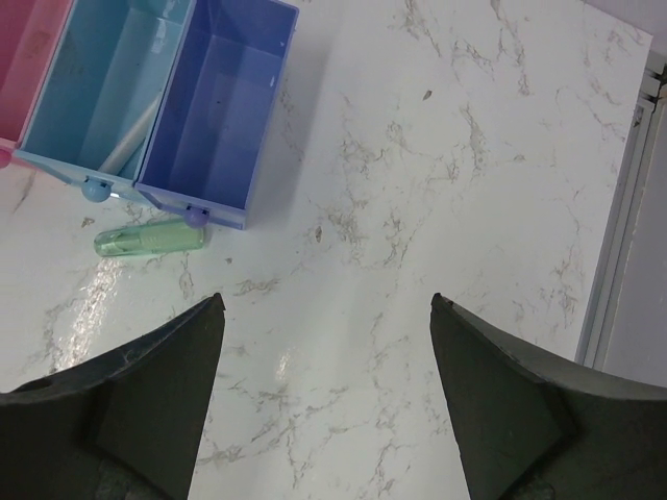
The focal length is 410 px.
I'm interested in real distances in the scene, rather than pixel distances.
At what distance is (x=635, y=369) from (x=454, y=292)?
21.7 centimetres

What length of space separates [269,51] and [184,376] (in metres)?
0.336

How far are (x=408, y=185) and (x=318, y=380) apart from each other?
19.4 centimetres

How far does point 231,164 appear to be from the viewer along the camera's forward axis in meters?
0.353

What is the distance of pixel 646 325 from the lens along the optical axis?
0.419m

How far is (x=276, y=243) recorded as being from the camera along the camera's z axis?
0.356 metres

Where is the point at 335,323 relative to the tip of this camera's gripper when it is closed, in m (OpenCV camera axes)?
(0.005, 0.043, 0.209)

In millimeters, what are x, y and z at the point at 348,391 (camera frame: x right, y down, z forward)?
(15, 122, 354)

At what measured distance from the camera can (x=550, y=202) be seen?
406 mm

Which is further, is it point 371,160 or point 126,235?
point 371,160

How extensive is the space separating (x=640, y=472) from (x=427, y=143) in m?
0.365

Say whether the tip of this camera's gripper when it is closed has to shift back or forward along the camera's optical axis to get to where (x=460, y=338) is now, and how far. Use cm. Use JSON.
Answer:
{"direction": "back", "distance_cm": 3.3}

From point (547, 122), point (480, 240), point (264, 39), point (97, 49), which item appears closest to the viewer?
point (97, 49)

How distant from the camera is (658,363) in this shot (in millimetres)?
395

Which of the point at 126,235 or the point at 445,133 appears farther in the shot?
the point at 445,133

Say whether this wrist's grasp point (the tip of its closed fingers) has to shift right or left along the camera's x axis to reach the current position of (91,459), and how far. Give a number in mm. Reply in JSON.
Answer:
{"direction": "left", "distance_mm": 38}

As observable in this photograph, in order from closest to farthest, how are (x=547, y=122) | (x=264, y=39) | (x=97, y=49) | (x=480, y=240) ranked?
1. (x=97, y=49)
2. (x=264, y=39)
3. (x=480, y=240)
4. (x=547, y=122)

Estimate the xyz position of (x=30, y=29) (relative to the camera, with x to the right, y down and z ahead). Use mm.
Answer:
(-250, -184, 336)

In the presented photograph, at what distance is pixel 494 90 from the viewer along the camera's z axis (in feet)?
1.340

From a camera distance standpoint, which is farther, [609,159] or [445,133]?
[609,159]

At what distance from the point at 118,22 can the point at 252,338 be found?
0.287 meters

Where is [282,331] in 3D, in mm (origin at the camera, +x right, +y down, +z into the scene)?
(-42, 69, 350)

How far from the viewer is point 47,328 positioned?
1.048ft

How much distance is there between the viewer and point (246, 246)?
35.2 centimetres

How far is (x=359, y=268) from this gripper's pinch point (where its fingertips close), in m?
0.219

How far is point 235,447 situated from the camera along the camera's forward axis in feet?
1.097

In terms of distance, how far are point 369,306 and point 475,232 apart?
0.126m
